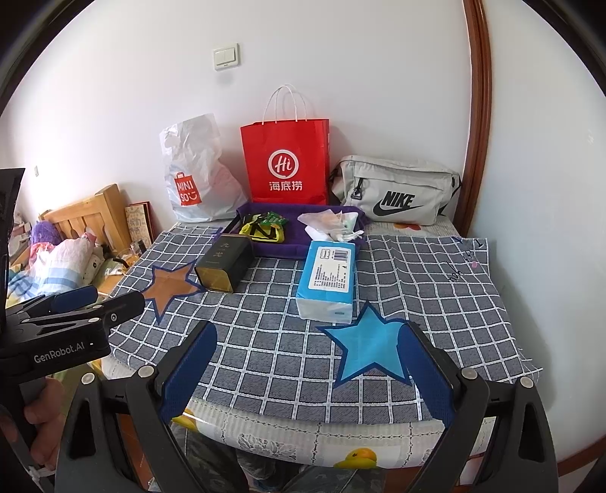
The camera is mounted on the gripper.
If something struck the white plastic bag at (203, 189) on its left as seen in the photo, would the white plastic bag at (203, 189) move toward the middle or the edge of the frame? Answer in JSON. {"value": "the middle"}
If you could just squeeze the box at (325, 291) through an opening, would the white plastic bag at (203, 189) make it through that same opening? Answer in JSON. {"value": "no"}
